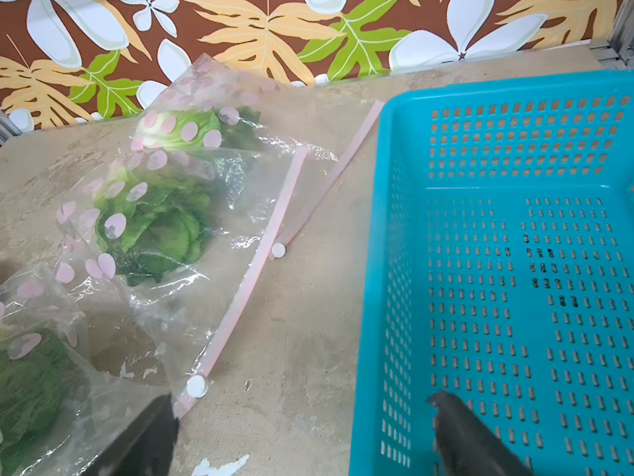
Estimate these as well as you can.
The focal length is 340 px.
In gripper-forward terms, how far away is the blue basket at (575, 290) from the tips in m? 0.181
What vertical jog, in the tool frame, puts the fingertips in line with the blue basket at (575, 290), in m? down: 0.096
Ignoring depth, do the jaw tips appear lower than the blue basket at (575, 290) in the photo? yes
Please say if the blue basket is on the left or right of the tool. right
